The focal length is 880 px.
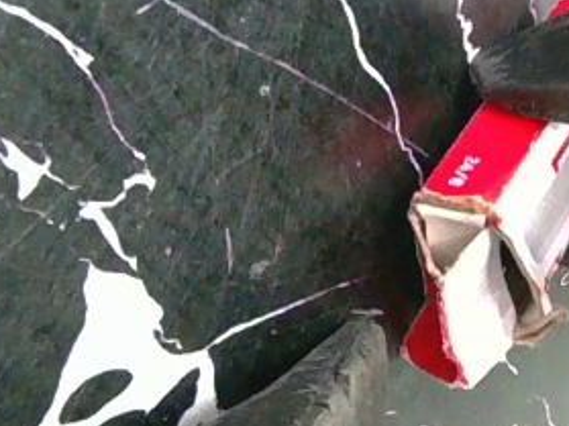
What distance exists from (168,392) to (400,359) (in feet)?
0.19

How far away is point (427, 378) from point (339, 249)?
0.04 metres

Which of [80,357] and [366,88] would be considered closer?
[80,357]

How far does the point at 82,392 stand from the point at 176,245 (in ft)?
0.07

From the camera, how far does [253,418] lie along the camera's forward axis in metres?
0.10

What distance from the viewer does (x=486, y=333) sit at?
0.15 metres

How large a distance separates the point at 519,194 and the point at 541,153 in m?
0.01

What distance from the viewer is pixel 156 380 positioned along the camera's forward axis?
11.7 centimetres

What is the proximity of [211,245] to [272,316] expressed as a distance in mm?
18

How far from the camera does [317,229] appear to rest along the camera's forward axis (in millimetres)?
137

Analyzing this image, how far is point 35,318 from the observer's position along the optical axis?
0.10 metres

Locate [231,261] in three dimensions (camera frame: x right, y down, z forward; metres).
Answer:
(-0.006, 0.007, 0.124)

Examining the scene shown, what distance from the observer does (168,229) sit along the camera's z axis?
115 millimetres

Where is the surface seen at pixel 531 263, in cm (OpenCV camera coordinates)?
(4.2, 0.9, 14.7)

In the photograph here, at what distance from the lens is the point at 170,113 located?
11.2 cm

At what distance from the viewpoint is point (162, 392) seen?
119mm

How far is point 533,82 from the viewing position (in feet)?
0.49

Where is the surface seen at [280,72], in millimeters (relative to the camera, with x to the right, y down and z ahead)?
(0, -19, 125)

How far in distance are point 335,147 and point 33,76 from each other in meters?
0.05
